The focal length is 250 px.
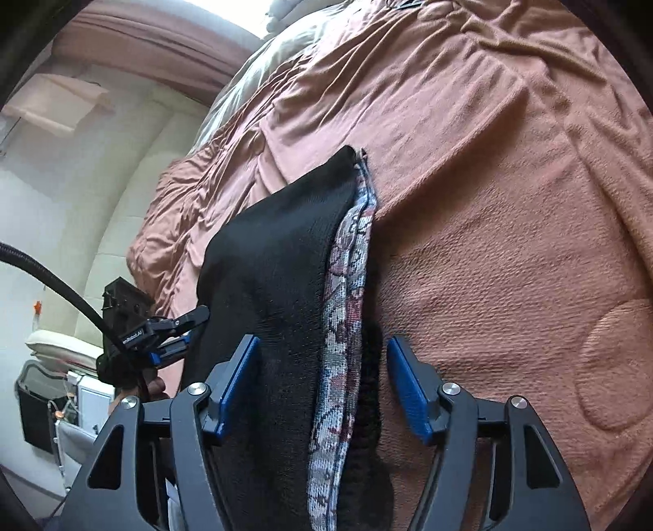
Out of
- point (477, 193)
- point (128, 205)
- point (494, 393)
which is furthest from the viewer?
point (128, 205)

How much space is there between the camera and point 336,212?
14.4 centimetres

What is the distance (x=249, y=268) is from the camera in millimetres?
175

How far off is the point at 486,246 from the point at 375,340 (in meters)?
0.071

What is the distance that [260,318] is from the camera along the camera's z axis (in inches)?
5.91

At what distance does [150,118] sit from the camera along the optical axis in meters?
1.173

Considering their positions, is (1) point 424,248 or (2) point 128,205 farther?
(2) point 128,205

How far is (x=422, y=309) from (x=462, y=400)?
2.06 inches

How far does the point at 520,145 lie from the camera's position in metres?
0.086

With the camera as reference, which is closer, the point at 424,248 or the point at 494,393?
the point at 494,393

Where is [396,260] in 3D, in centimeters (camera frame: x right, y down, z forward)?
(3.8, -0.7, 12.9)

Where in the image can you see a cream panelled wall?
(102, 196)

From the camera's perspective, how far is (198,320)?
212mm

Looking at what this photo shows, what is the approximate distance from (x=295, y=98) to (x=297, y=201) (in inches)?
9.65

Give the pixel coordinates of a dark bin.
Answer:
(36, 404)

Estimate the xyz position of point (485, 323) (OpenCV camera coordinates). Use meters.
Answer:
(0.065, 0.020, 0.085)

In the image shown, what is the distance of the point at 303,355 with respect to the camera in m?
0.121

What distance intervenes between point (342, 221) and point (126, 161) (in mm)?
1662

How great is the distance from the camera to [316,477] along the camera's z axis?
8.9cm
